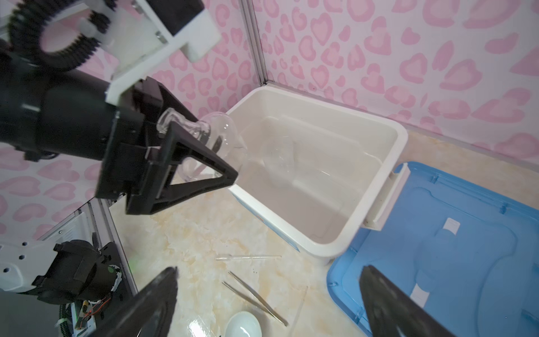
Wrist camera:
the white dish seen at x=242, y=325 along-axis distance ahead of gripper	11.0 centimeters
the blue lid left-right relation to gripper	Right
gripper tip distance to the white bin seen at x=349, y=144	33.2 centimeters
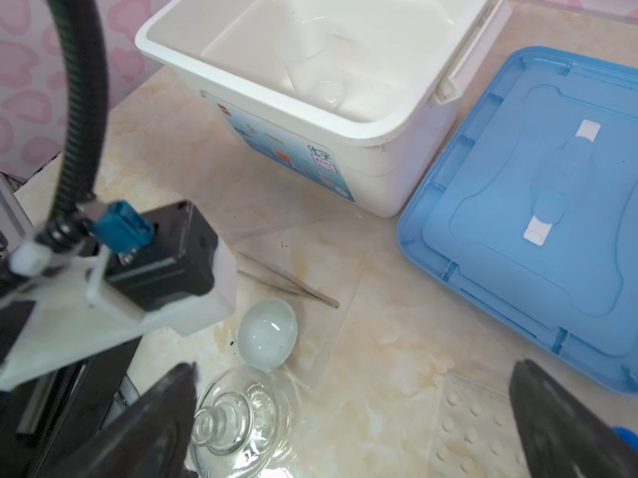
the blue lid along-axis distance ahead of gripper	22.3 centimeters
the blue lid left-right relation to gripper	Right
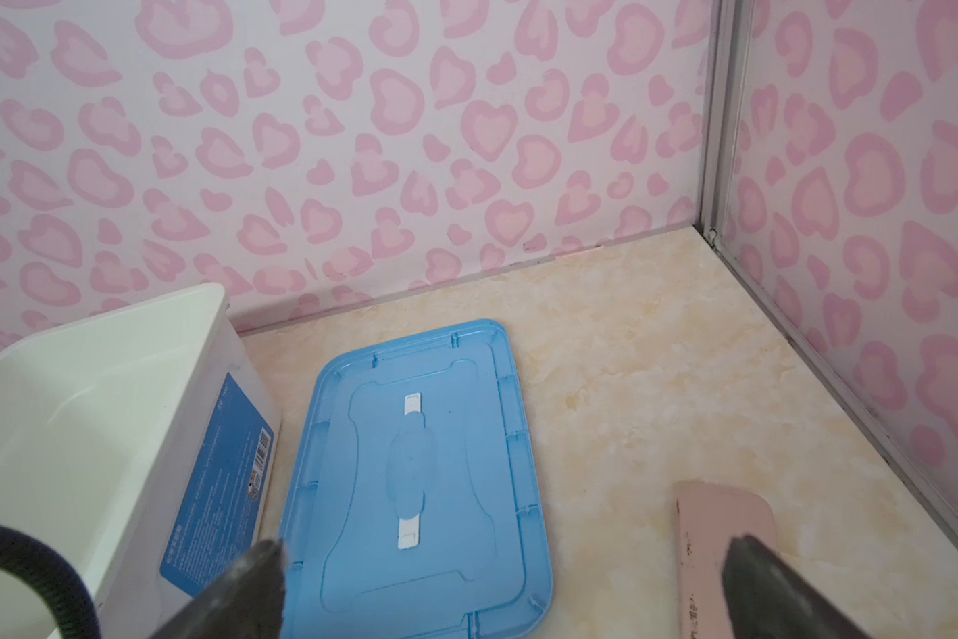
the blue lid along-axis distance ahead of gripper	21.9 centimeters
the blue lid left-right relation to gripper	Left
